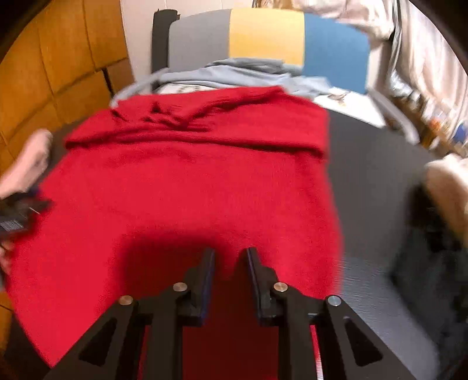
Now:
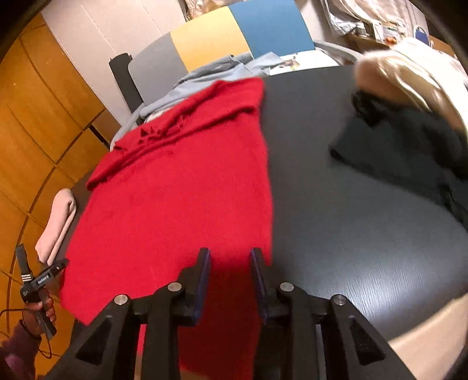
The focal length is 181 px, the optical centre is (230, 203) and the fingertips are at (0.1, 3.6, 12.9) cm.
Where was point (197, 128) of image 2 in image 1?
[238, 141]
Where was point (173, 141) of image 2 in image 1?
[194, 141]
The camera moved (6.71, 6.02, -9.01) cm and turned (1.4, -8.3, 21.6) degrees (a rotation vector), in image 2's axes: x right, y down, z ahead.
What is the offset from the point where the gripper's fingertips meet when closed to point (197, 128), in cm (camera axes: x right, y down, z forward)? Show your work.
Match in image 1: (238, 141)
Lens distortion: small
Without the rotation = (238, 141) rotated by (-1.4, 8.3, -21.6) degrees = (241, 142)
Shift in x = 241 - 197 = 44 px
Pixels from centre = 241 - 230 = 11 px
Depth = (focal length * move right - pixels from centre * move ahead) / shift = (181 * 6.71 - 11 * (-9.01)) / 44 = (1214.51 - (-99.11)) / 44 = 1313.62 / 44 = 29.9 cm
Right of the camera ≈ -5.9 cm
Down from the camera ≈ -13.4 cm
From the fingertips = (right, down, depth) - fingertips = (-5.9, -13.4, 29.9) - (0.1, 3.6, 12.9) = (-6.0, -17.0, 17.0) cm
If I closed now, would that point be between the fingertips? no
